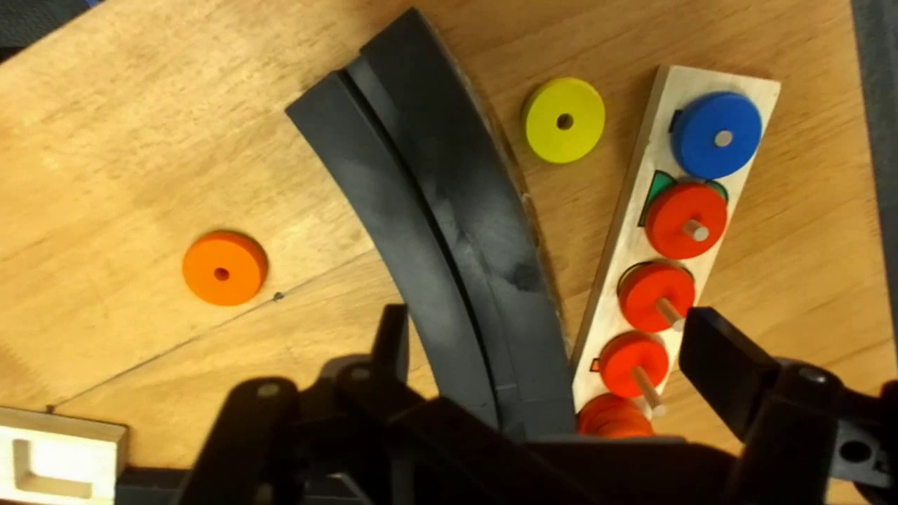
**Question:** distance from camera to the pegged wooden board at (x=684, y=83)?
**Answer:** 22.5 cm.

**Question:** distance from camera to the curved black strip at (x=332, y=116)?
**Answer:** 19.9 cm.

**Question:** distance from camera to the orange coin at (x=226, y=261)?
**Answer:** 24.4 cm.

